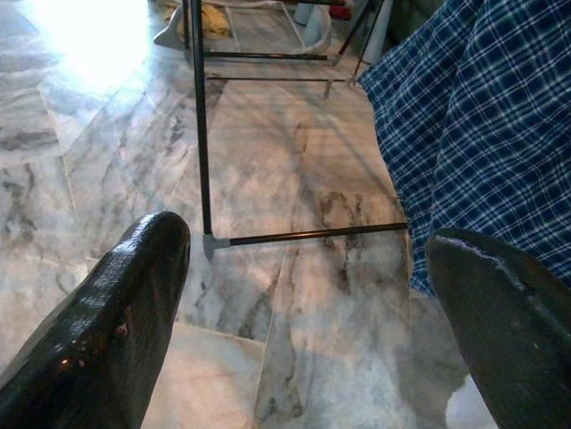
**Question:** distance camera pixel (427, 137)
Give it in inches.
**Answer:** 18.3

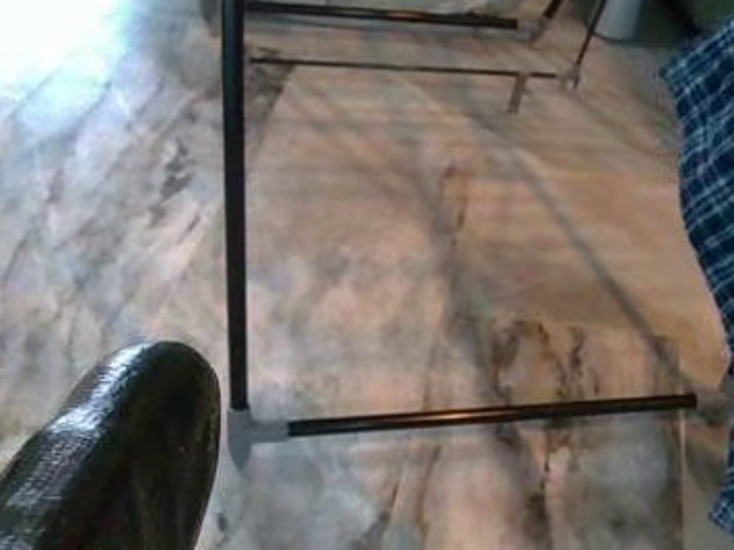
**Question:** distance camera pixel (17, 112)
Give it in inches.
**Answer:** 44.3

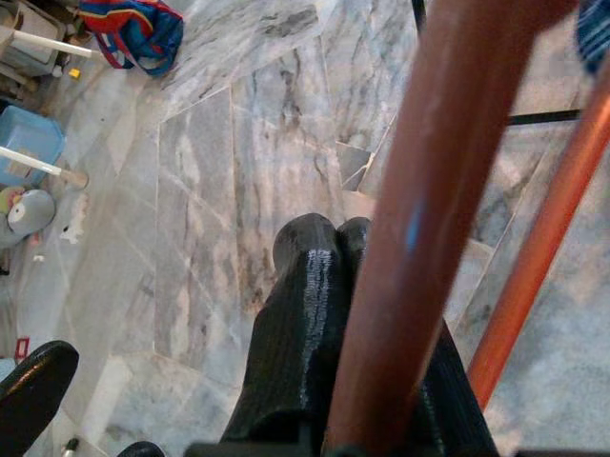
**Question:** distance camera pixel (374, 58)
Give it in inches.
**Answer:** 35.8

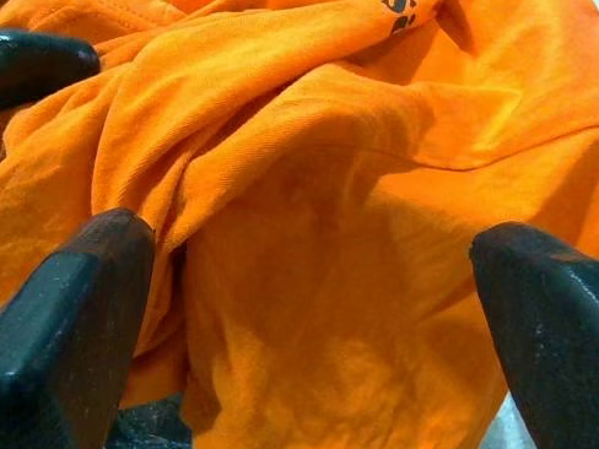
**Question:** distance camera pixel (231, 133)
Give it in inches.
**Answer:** 4.9

